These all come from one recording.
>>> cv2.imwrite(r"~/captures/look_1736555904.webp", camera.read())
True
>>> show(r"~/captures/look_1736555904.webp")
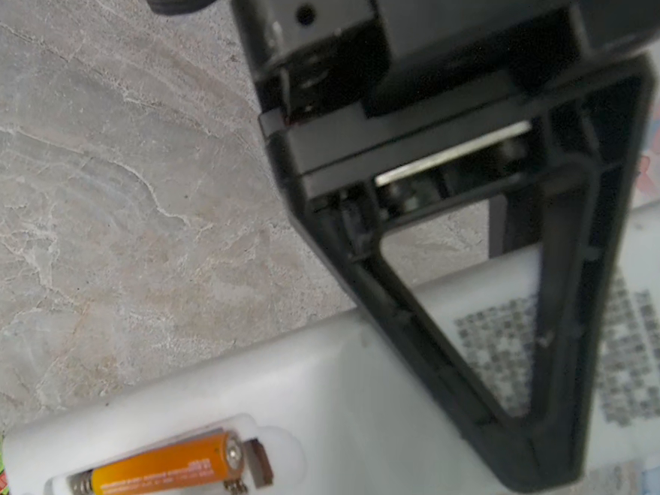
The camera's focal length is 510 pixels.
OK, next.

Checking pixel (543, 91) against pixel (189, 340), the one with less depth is pixel (543, 91).
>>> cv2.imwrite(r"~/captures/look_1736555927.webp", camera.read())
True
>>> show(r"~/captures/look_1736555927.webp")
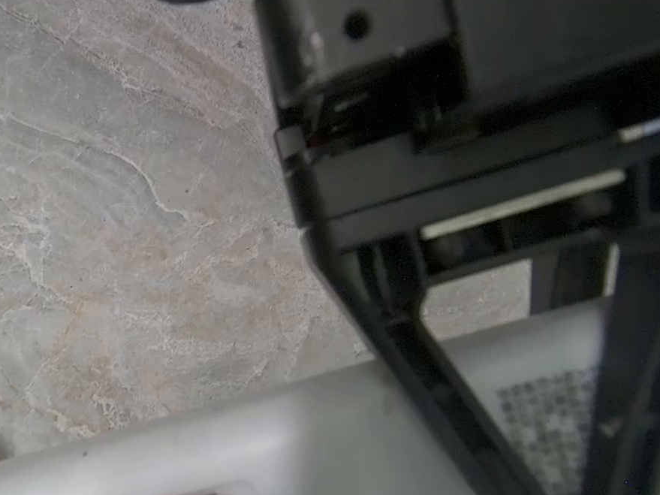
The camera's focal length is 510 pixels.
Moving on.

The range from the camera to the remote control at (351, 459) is 4.1 in.
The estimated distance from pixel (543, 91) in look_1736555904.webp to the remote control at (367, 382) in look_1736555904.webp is 2.6 in.
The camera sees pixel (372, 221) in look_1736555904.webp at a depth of 4.2 in.
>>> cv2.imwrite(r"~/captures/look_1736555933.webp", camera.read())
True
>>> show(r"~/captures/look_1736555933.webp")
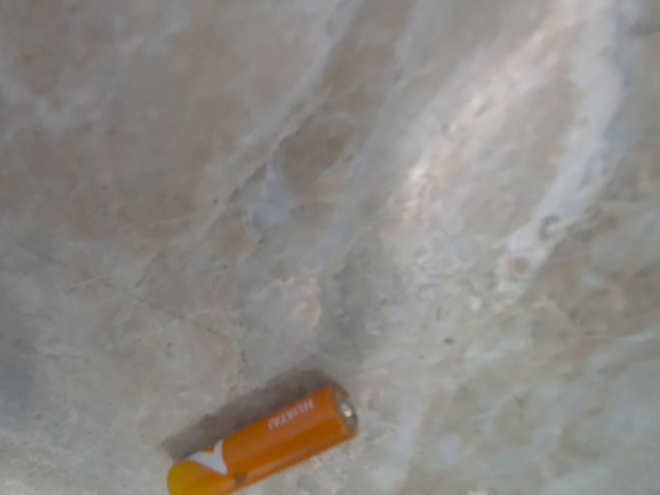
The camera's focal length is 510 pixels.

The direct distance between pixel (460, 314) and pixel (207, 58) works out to 2.3 in.
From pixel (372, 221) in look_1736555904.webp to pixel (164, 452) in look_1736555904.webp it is 2.9 in.
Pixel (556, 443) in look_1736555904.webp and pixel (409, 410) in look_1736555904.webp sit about 1.2 in from each other.
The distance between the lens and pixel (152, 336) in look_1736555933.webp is 3.5 in.
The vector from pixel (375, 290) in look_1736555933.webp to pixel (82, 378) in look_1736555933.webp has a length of 2.3 in.
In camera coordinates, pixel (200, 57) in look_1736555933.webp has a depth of 2.6 in.
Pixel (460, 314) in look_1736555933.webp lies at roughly 3.7 in from the camera.
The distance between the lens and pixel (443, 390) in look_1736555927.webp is 3.6 in.
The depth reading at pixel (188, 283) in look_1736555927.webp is 13.9 in.
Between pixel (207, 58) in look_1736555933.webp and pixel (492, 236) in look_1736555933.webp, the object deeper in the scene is pixel (492, 236) in look_1736555933.webp.
